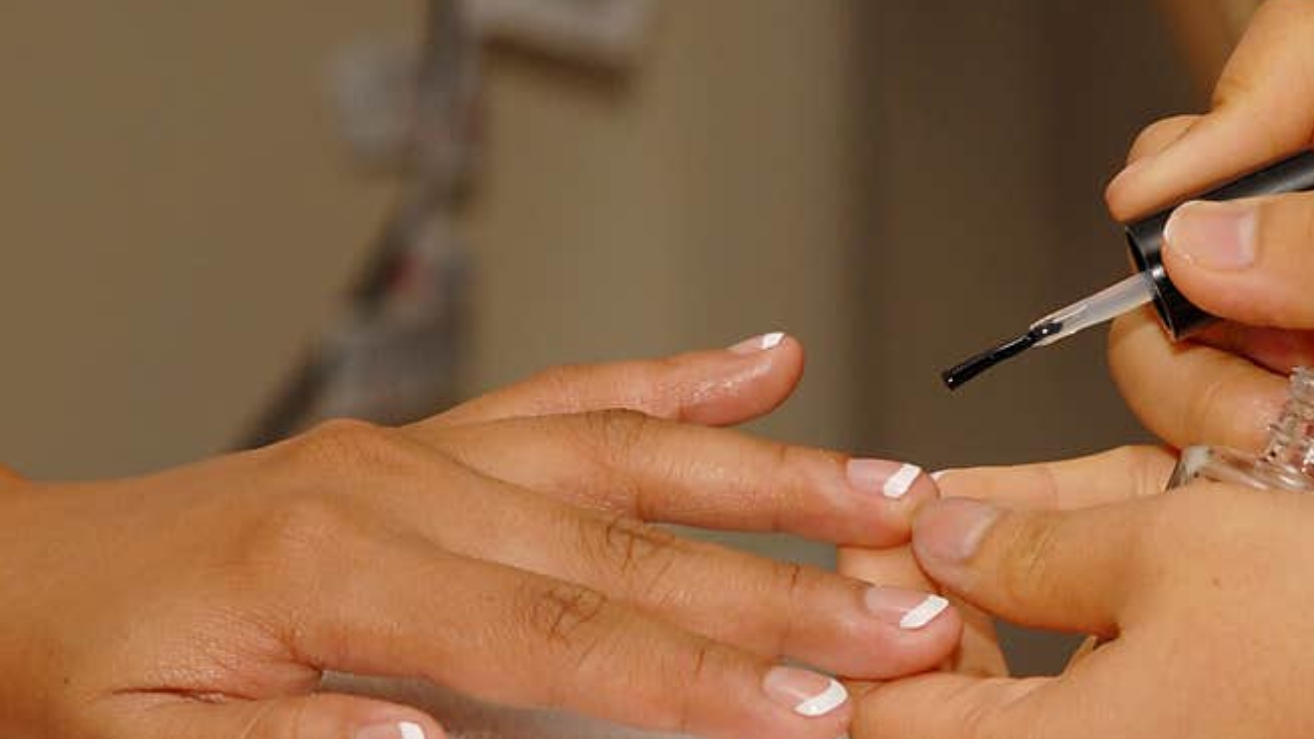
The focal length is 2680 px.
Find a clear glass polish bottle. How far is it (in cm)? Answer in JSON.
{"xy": [1300, 440], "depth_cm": 37.5}
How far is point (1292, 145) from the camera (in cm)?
39.1
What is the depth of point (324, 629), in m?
0.373
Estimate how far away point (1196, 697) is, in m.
0.339
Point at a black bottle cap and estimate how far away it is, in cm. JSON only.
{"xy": [1226, 191], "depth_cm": 38.0}
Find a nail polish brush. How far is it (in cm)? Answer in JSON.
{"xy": [1150, 272], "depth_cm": 38.0}
